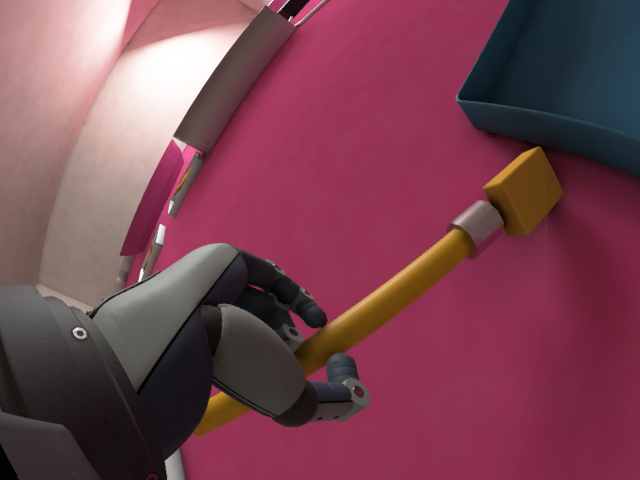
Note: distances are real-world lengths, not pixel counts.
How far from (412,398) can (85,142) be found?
5423 millimetres

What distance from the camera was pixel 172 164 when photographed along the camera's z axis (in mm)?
2482

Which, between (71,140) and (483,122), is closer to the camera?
(483,122)

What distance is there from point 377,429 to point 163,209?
276.6cm

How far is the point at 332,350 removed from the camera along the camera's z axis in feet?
0.45

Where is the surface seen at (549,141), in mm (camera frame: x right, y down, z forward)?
(166, -71, 156)

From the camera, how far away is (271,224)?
18.11 inches

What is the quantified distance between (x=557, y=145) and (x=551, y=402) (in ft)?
0.56

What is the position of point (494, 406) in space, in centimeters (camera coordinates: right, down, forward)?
(10.7, 10.2, 13.5)

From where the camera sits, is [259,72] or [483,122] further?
[259,72]

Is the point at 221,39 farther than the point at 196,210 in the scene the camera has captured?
Yes

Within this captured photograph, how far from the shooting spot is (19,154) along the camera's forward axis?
178.3 cm

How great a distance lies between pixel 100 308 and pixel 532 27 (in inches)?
15.80

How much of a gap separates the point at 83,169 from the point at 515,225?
5514mm

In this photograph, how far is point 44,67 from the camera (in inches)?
57.91

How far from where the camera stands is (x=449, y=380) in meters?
0.17

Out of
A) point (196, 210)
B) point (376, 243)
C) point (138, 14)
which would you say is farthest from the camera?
point (138, 14)

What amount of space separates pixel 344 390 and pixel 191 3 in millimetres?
5470

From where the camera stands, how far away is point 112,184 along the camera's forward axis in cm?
400.0

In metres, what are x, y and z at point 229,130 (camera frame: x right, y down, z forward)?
(-0.413, -0.500, 1.218)

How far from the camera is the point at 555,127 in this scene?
138mm

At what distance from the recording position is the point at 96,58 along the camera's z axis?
2477 millimetres

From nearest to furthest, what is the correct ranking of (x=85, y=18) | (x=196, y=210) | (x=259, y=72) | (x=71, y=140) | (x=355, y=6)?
1. (x=355, y=6)
2. (x=196, y=210)
3. (x=259, y=72)
4. (x=85, y=18)
5. (x=71, y=140)
